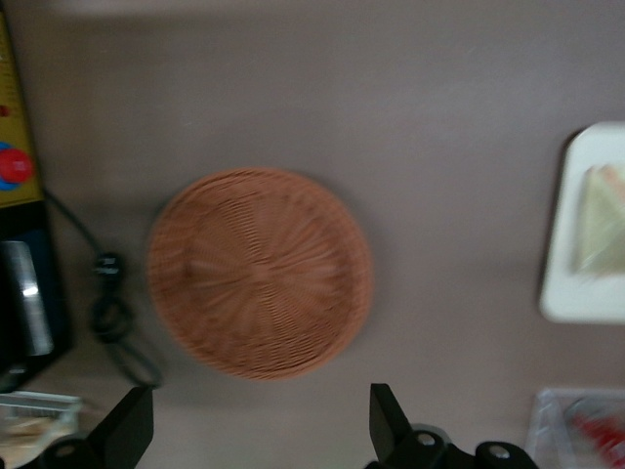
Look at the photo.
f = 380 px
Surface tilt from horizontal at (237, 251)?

1°

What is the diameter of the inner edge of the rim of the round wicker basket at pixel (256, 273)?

278 mm

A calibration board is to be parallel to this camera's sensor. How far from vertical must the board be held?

76°

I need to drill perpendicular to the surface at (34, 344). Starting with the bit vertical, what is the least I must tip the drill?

33°

